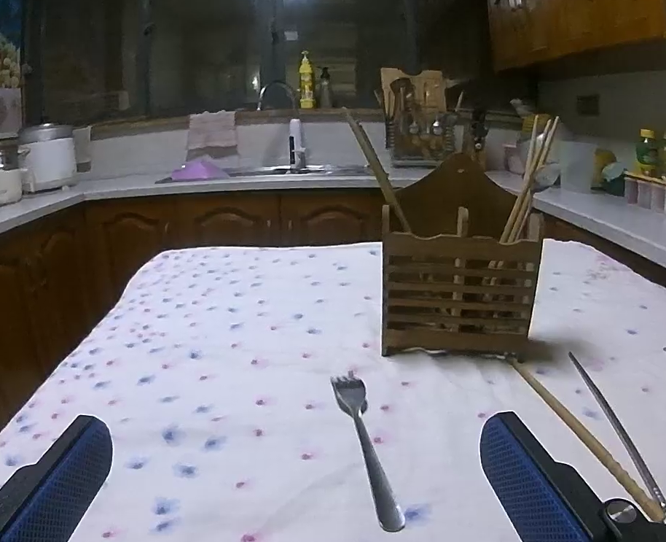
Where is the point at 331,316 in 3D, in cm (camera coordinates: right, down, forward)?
(-0.2, 5.1, 50.2)

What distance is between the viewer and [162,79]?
1977 mm

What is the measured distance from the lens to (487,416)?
0.320 meters

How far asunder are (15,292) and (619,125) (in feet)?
6.906

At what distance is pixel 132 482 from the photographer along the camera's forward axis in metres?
0.241

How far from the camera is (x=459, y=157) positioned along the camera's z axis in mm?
423

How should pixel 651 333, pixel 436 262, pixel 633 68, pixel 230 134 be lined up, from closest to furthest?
pixel 436 262 → pixel 651 333 → pixel 633 68 → pixel 230 134

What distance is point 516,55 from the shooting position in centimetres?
165.4

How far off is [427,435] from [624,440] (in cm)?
15.9

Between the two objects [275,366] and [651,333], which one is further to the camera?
[651,333]

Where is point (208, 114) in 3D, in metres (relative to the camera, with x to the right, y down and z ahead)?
(-0.539, -0.700, 1.859)

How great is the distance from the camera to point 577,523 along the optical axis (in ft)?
0.207

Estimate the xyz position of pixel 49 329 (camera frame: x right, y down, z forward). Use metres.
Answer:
(-0.880, 0.177, 1.194)

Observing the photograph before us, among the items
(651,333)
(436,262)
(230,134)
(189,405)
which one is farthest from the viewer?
(230,134)

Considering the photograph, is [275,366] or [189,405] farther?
[275,366]

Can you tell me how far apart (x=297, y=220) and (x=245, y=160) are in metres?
0.623

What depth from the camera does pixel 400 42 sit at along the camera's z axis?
196.7 cm

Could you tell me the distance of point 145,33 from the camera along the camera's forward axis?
190.1 cm

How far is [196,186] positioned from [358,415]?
4.115ft

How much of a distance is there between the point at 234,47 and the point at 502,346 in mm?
2032

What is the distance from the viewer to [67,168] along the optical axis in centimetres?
159.3

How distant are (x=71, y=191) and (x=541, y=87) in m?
2.207

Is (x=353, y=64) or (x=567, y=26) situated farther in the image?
(x=353, y=64)
